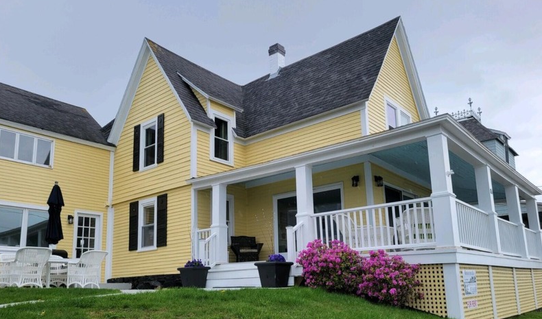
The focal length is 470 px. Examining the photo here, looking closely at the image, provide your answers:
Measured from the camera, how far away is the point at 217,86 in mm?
15997

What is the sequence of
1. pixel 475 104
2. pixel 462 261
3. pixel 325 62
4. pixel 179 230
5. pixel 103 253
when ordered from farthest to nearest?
1. pixel 475 104
2. pixel 325 62
3. pixel 179 230
4. pixel 103 253
5. pixel 462 261

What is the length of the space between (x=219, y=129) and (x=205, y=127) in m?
0.83

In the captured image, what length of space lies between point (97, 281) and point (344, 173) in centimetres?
637

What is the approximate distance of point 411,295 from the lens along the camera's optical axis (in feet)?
26.0

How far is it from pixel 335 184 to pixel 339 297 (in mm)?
4919

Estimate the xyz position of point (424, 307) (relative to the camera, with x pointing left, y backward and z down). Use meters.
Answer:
(-2.55, -7.84, 2.46)

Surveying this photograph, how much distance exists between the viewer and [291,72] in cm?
1606

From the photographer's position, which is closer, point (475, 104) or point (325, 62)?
point (325, 62)

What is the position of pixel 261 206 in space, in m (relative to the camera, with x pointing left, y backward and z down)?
(0.29, -13.58, 1.36)

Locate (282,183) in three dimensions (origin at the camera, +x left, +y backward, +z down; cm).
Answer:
(-32, -1319, 67)

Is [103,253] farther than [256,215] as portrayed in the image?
No

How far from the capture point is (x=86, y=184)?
1453 centimetres

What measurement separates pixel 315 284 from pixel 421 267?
1.85 metres

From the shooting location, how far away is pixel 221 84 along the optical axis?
16678 millimetres

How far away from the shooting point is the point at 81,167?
47.7 ft

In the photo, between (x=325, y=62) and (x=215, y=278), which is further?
(x=325, y=62)

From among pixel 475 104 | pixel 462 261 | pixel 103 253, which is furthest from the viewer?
pixel 475 104

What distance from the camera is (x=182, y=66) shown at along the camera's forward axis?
50.8ft

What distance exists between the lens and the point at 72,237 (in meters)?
13.8

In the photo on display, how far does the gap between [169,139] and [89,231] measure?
3922 millimetres

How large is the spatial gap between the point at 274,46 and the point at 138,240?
829 centimetres

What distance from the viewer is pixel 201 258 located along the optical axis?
37.5 ft
